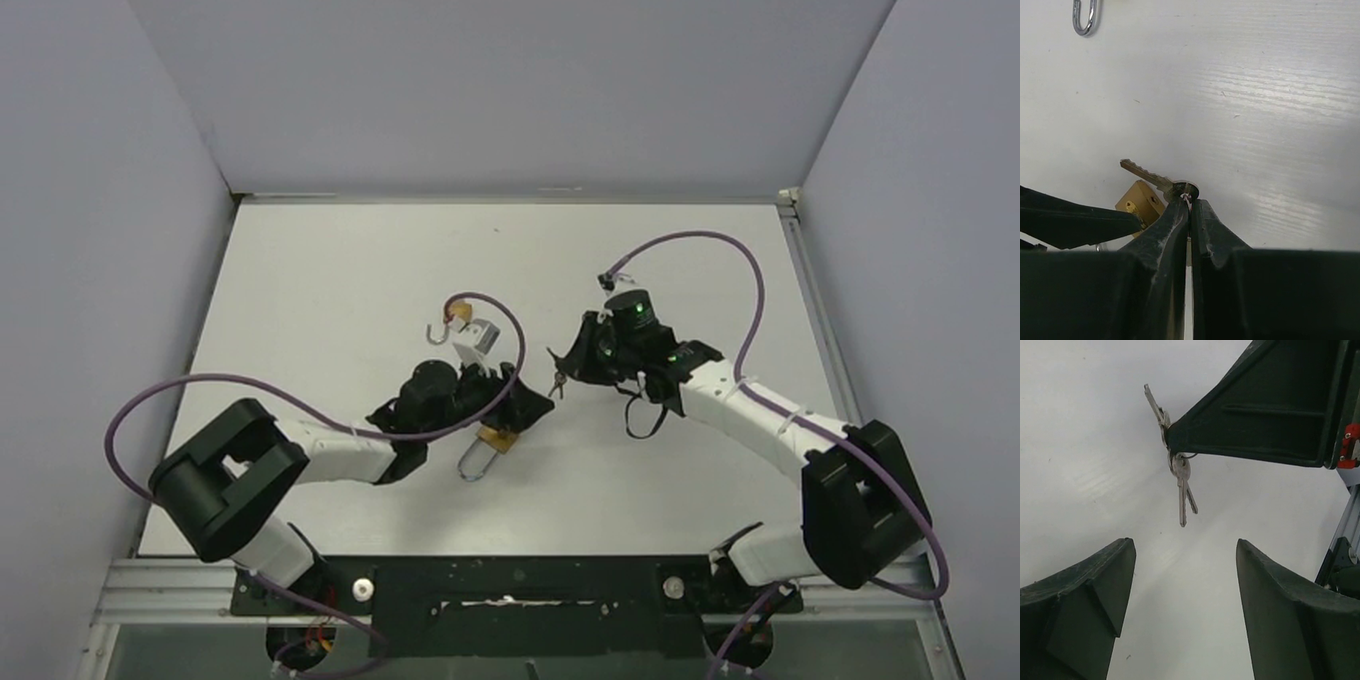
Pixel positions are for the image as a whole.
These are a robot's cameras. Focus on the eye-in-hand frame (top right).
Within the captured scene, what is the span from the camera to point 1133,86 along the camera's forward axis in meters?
0.286

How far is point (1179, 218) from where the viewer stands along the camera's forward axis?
0.107m

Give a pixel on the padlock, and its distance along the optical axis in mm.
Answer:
(1140,205), 283 mm

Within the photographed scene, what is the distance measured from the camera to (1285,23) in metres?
0.209

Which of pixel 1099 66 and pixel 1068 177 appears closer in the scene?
pixel 1099 66

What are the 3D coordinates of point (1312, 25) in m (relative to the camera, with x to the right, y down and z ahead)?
(0.090, -0.106, 0.200)

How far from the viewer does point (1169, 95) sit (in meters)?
0.266

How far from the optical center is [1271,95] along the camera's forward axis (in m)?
0.221

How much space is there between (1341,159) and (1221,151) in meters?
0.095

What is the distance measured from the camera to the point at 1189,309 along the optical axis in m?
0.288

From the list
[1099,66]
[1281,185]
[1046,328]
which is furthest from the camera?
[1099,66]

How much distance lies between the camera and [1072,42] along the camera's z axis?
1.049 feet

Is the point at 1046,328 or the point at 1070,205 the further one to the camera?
the point at 1070,205

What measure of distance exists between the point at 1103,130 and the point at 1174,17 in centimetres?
13.9

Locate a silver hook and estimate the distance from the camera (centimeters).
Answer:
[1085, 17], 30.6 centimeters

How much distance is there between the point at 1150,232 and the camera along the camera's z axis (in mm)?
93

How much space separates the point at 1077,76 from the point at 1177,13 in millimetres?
142

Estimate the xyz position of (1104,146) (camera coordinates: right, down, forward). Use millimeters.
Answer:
(-95, -27, 316)

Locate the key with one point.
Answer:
(1147, 174)

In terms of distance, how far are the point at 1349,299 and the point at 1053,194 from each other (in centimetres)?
39.9
